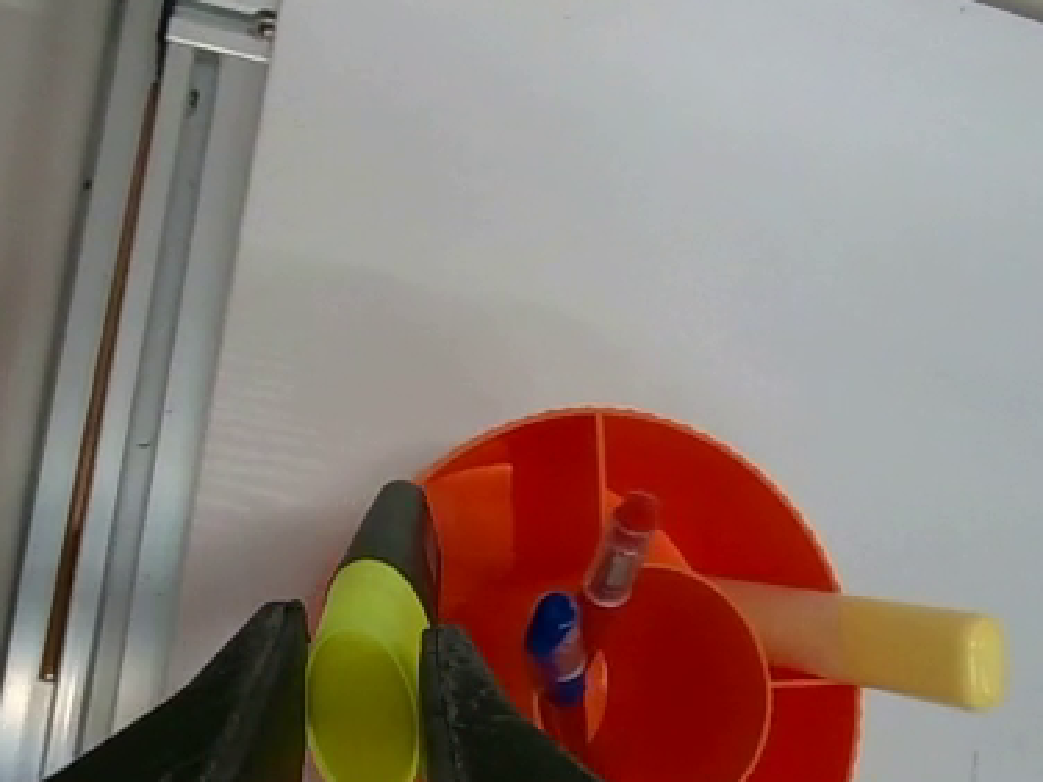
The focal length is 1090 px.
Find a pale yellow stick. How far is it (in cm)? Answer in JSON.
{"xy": [925, 653], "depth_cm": 26.1}
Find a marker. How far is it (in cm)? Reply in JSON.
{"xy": [556, 630], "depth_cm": 21.1}
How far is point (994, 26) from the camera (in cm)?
45.9
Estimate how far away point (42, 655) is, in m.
0.363
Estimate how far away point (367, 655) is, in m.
0.125
